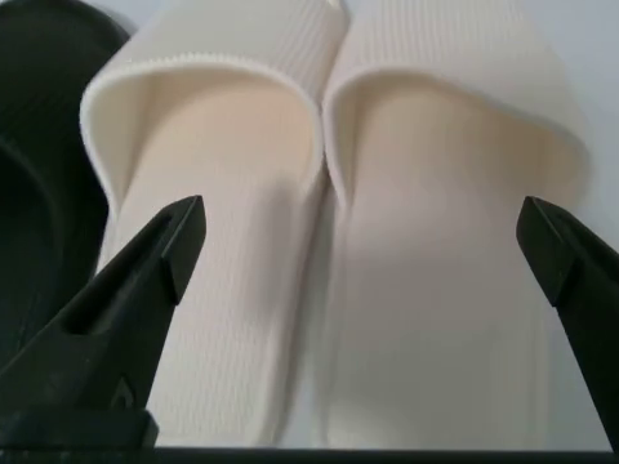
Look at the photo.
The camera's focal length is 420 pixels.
- Would you say the surface at 235,400 sits under 300 millimetres away from the camera?
= yes
- Depth to the surface at 339,190, please. Report lengths in millimeters. Leave out the unit.
= 193
- Find the depth of the surface at 206,311. Report lengths in millimeters. Leave out the unit.
= 182
- From the surface at 213,440, how far is the surface at 192,357 (millimeters)? Leave out the unit.
= 32
- what depth is the surface at 213,440 at
Report lengths in millimeters. Leave out the unit.
= 160
- From where this photo was taken, how far away is the surface at 410,199 (millimeters)? Leave out the unit.
= 195
- depth of the surface at 304,125
Report lengths in millimeters. Leave out the unit.
= 215
- Please tell me the depth of the surface at 192,357 as seen from the camera. Report lengths in millimeters. Leave out the unit.
= 174
